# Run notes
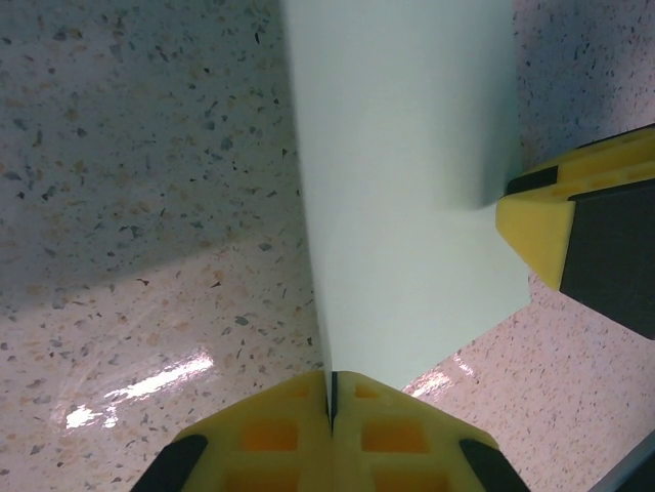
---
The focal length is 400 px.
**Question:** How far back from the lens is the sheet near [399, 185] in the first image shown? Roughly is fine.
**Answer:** 155 millimeters

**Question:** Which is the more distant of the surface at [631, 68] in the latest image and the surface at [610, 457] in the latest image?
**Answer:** the surface at [610, 457] in the latest image

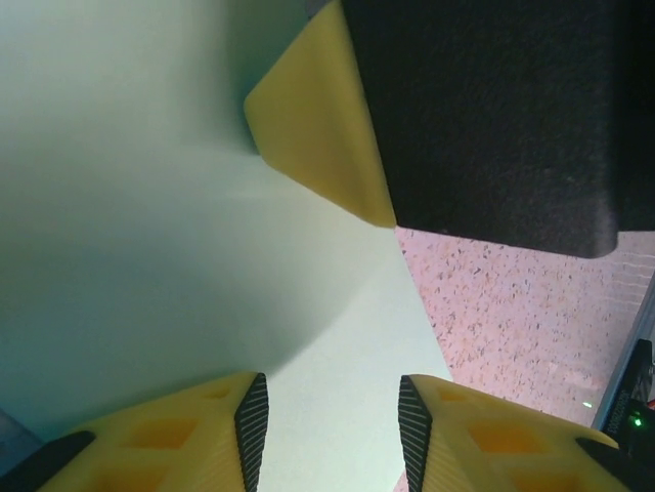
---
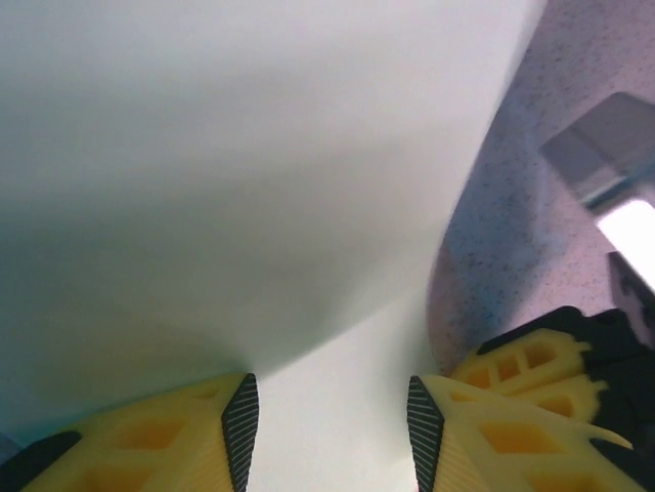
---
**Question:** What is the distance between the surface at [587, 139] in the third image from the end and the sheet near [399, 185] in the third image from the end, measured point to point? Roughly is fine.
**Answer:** 125 millimeters

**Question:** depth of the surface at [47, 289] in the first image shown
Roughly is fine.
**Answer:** 106 millimeters

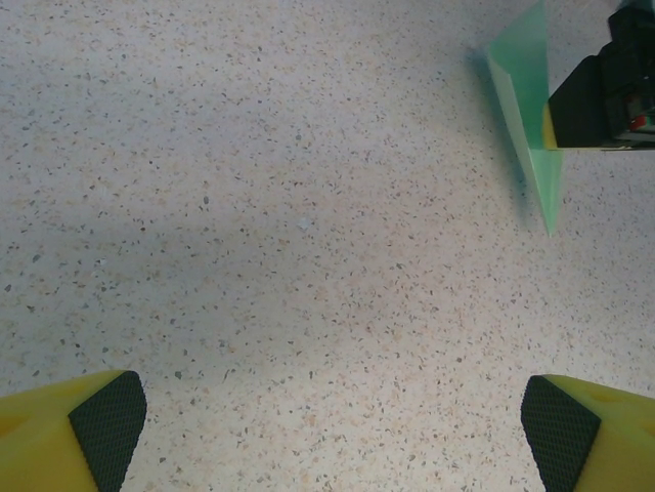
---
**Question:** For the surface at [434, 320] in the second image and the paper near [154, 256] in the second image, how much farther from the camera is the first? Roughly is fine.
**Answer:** 69 millimeters

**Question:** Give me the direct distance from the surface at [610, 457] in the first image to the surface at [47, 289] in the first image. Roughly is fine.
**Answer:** 404 millimeters

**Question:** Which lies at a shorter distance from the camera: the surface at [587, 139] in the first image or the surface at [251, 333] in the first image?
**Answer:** the surface at [251, 333] in the first image

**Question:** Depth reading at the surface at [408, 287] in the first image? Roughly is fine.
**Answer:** 170 millimeters

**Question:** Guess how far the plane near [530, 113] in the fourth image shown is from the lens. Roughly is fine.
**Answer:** 331 millimeters

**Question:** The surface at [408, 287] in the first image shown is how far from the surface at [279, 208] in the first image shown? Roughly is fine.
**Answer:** 69 millimeters

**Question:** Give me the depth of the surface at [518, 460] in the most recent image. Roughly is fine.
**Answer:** 254 millimeters

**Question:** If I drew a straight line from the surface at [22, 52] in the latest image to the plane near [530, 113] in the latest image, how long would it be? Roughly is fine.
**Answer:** 372 millimeters

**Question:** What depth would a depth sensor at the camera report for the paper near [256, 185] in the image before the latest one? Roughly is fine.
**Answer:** 92 millimeters

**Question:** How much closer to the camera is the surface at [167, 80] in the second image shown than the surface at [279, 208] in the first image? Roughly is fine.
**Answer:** 56 millimeters

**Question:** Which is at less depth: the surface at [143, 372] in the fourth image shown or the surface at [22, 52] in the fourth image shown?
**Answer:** the surface at [143, 372] in the fourth image shown

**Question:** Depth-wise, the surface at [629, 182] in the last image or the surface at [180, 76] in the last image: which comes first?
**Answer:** the surface at [180, 76] in the last image

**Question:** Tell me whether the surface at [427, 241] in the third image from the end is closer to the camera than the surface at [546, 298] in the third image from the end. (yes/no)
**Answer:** yes

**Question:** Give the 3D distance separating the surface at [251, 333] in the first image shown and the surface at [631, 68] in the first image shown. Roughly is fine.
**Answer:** 240 millimeters

